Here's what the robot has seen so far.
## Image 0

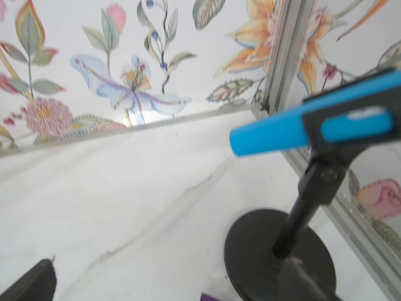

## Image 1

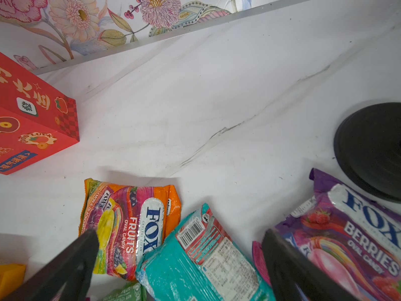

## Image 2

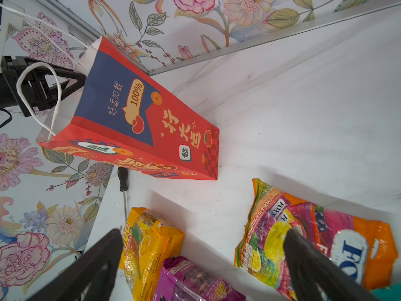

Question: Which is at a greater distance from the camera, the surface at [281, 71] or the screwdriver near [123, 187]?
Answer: screwdriver near [123, 187]

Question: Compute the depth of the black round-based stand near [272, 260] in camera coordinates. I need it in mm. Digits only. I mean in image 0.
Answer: 269

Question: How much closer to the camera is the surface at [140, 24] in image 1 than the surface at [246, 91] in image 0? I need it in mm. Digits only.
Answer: 144

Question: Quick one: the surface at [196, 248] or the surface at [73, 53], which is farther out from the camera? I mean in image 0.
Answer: surface at [73, 53]

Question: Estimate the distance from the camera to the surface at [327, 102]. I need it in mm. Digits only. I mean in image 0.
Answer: 142

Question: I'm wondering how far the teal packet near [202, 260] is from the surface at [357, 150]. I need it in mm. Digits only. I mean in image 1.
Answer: 228

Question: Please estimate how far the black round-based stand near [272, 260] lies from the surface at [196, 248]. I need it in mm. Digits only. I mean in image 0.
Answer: 86

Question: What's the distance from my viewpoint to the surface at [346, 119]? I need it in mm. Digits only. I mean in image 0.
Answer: 139

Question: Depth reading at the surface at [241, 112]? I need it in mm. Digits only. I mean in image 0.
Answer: 480

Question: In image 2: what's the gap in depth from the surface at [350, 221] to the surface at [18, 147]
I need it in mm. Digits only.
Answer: 315

